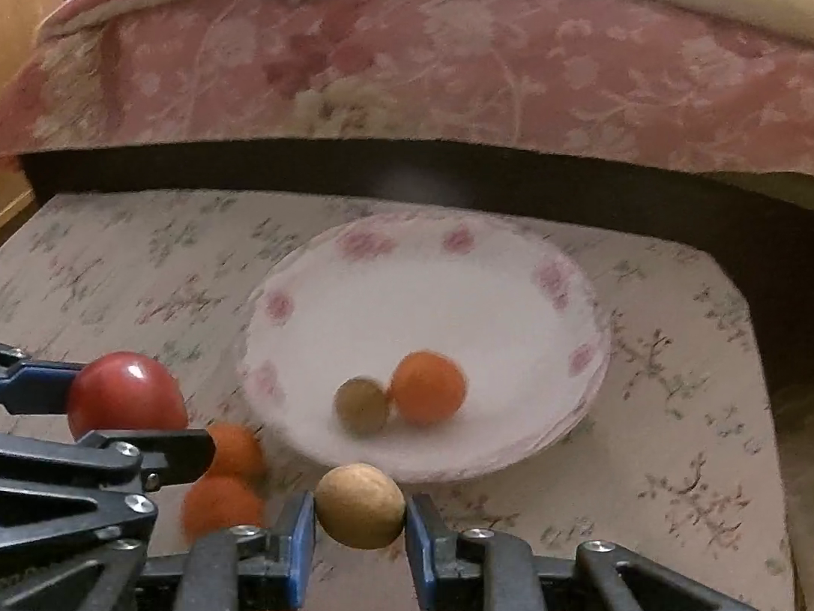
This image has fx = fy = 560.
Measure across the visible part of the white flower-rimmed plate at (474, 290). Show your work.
True span ≈ 17.6 cm
Edge pixels: (240, 346), (609, 346)
Span in pixels = 609 - 240 = 369 px
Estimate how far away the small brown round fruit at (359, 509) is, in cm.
15.3
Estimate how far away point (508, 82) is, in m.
0.308
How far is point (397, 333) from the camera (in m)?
0.299
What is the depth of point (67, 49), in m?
0.390
